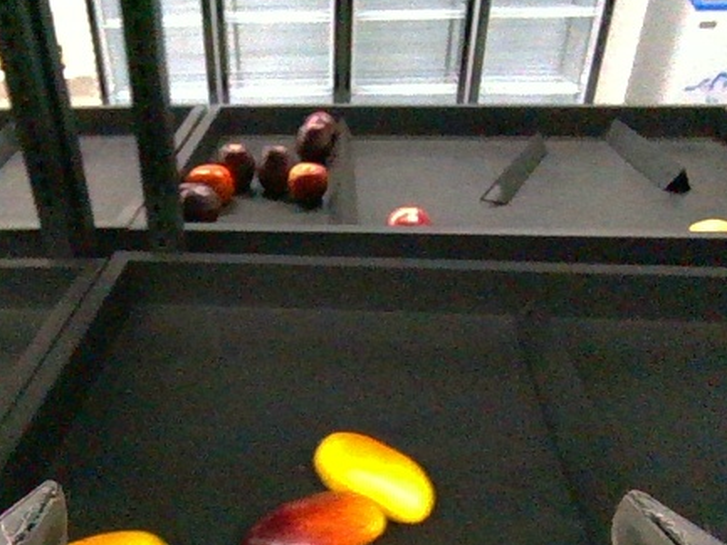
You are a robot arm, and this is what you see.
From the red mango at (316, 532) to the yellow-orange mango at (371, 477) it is 9 centimeters.
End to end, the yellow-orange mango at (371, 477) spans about 12 centimeters.
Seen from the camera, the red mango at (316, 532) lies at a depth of 54 centimeters.
